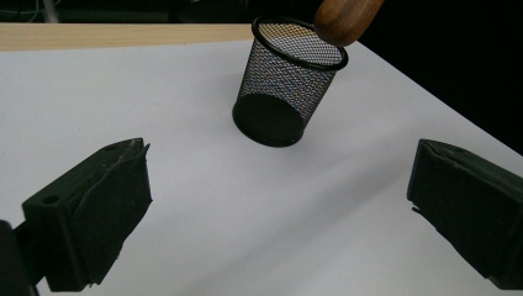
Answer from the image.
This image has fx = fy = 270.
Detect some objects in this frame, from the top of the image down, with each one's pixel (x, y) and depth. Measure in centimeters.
brown wooden handle: [338, 22]; 14.8 cm
black mesh pen holder: [289, 70]; 21.4 cm

